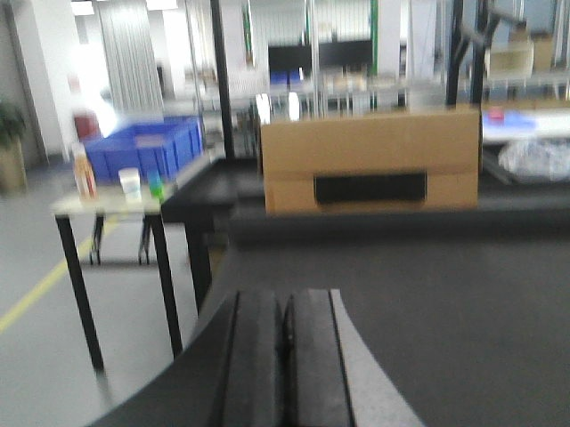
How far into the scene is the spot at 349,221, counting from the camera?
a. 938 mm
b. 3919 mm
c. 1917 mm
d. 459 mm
a.
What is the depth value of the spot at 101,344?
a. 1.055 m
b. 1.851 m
b.
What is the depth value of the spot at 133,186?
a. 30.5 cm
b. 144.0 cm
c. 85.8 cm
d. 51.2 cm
b.
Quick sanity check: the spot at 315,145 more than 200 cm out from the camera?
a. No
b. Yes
a.
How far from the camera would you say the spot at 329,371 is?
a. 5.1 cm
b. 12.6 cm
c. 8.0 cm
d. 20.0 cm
c.
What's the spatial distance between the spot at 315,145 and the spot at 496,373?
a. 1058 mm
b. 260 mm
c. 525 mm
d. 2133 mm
c.
